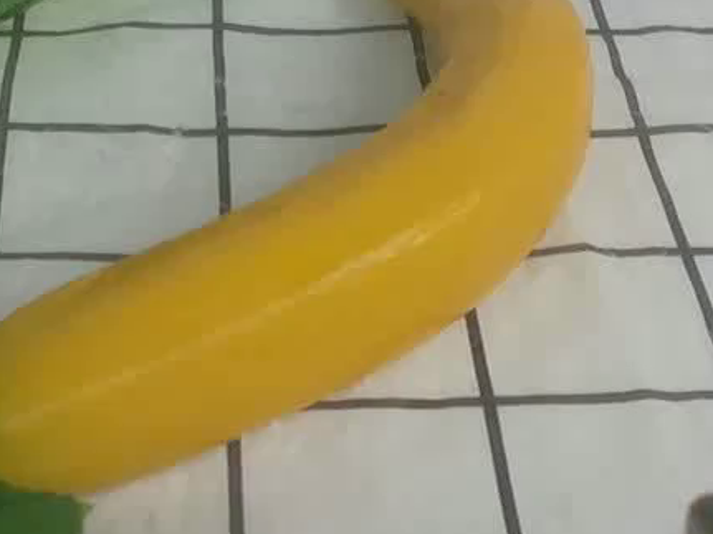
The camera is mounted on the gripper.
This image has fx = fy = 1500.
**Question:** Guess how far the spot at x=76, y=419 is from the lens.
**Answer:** 23.9 centimetres

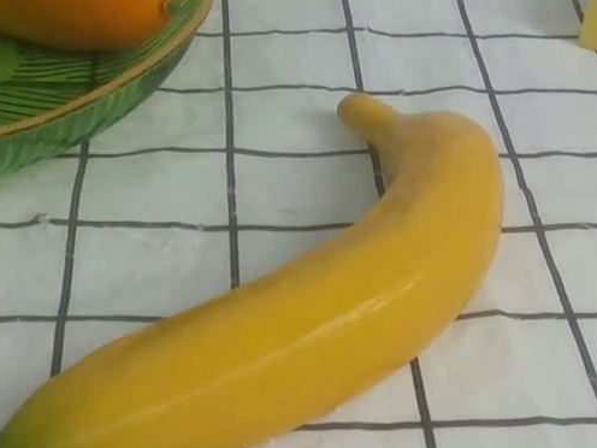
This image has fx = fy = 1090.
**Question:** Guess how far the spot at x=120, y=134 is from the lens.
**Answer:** 37.6 centimetres

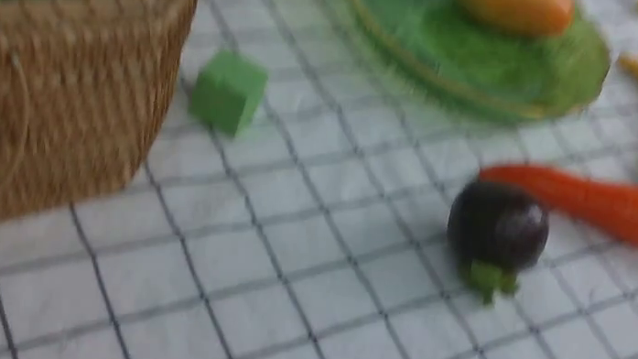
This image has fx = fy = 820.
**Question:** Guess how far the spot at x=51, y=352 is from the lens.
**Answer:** 41.2 centimetres

